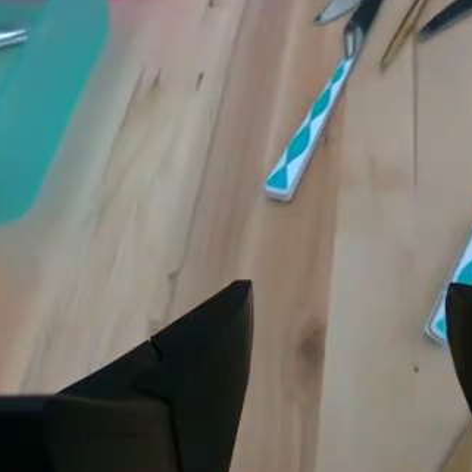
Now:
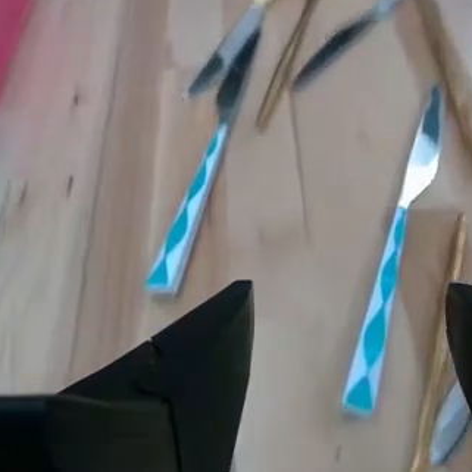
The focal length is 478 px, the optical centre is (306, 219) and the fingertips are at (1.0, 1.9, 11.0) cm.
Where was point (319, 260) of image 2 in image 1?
[420, 204]
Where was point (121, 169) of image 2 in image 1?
[249, 76]
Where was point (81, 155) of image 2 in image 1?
[213, 55]
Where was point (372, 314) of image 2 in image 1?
[468, 260]
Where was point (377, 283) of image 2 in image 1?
out of view
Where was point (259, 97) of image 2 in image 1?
[386, 39]
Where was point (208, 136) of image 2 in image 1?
[333, 63]
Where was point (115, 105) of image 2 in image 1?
[248, 13]
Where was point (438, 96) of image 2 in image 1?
out of view
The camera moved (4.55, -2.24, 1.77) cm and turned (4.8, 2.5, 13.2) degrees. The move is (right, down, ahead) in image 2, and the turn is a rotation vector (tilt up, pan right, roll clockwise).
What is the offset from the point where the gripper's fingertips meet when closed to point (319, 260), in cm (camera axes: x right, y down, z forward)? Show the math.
Same point in image 1: (420, 204)
Lens distortion: small
Corrected for the turn = (420, 204) rotated by (-4.8, -2.5, -13.2) degrees = (396, 221)
Disparity in x = 396 − 319 = 77 px
Pixels from centre = 396 − 306 = 90 px
Depth = (focal length × move right − pixels from centre × move ahead) / disparity = (478 × 4.55 − 90 × 1.77) / 77 = (2174.9 − 159.3) / 77 = 2015.6 / 77 = 26.2 cm
Right of the camera = (x − centre x) × depth / focal length = (319 − 306) × 26.2 / 478 = 0.7 cm
Down from the camera = (y − centre y) × depth / focal length = (260 − 219) × 26.2 / 478 = 2.2 cm
Offset = (right, down, depth) − fingertips = (0.7, 2.2, 26.2) − (1.0, 1.9, 11.0) = (-0.3, 0.3, 15.2) cm
If I closed now, would that point be between the fingertips? no
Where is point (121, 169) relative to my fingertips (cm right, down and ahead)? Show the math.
Same point in image 1: (249, 76)
Lens distortion: small
Corrected for the turn = (249, 76) rotated by (-4.8, -2.5, -13.2) degrees = (203, 136)
Disparity in x = 203 − 121 = 82 px
Pixels from centre = 203 − 306 = -103 px
Depth = (focal length × move right − pixels from centre × move ahead) / disparity = (478 × 4.55 − (-103) × 1.77) / 82 = (2174.9 − (-182.31)) / 82 = 2357.21 / 82 = 28.7 cm
Right of the camera = (x − centre x) × depth / focal length = (121 − 306) × 28.7 / 478 = -11.1 cm
Down from the camera = (y − centre y) × depth / focal length = (169 − 219) × 28.7 / 478 = -3.0 cm
Offset = (right, down, depth) − fingertips = (-11.1, -3.0, 28.7) − (1.0, 1.9, 11.0) = (-12.1, -4.9, 17.7) cm
If I closed now, would that point be between the fingertips? no
